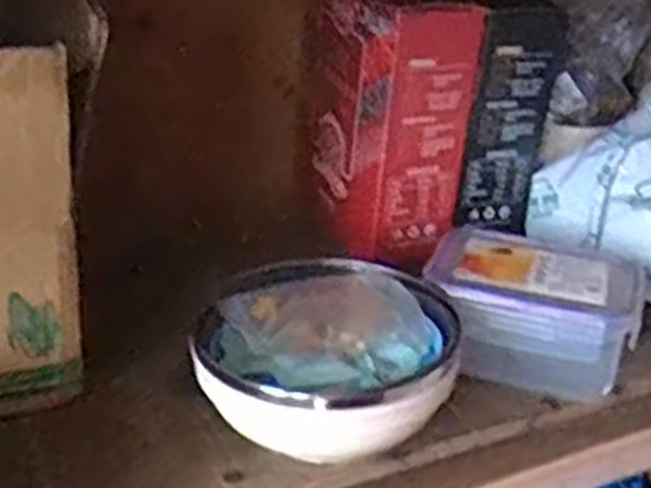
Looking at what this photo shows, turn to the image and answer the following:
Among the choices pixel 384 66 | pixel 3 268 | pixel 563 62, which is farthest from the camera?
pixel 563 62

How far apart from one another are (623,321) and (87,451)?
0.30 meters

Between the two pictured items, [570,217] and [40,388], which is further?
[570,217]

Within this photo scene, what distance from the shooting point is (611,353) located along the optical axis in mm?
548

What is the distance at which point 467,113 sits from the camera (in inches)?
26.10

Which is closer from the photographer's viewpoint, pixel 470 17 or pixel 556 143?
pixel 470 17

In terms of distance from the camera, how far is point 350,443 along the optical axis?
0.47 meters

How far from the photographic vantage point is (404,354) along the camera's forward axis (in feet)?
1.68

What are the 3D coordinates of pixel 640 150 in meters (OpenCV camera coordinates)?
(0.211, -0.063, 0.628)

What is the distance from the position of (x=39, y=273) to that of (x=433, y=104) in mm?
286

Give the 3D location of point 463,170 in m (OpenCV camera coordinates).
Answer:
(0.100, -0.053, 0.690)

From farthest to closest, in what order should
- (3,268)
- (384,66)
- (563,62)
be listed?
1. (563,62)
2. (384,66)
3. (3,268)

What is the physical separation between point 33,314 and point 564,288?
11.66 inches

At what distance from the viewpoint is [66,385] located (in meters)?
0.53

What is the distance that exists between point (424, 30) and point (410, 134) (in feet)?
0.24

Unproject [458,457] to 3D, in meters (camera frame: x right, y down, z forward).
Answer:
(0.073, 0.116, 0.518)

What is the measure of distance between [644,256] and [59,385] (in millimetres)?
398

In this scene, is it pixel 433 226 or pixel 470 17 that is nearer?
pixel 470 17

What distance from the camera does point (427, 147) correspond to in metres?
0.66

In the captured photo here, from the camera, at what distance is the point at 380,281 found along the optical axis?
0.56 metres

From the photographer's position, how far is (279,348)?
0.50 meters

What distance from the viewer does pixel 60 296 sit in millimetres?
503

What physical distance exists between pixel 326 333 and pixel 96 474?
5.45 inches
